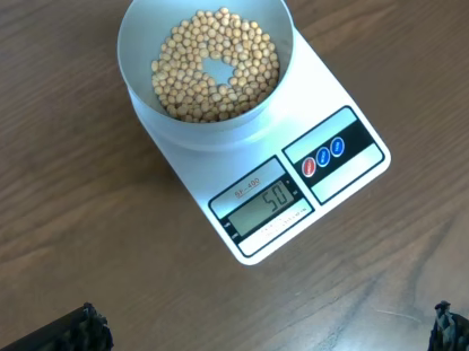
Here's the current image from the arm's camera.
(1) What depth would a depth sensor at the camera report for the bowl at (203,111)?
Solution: About 267 mm.
(2) How much should the hand move up or down, in its own frame, to line up with the bowl?
Solution: 15 mm up.
(3) Could you estimate how far the scale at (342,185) is from the camera?
Solution: About 299 mm.
(4) is it lined up with the scale within 30 mm or not
Solution: No.
(5) sideways offset the bowl vs gripper
Solution: 49 mm left.
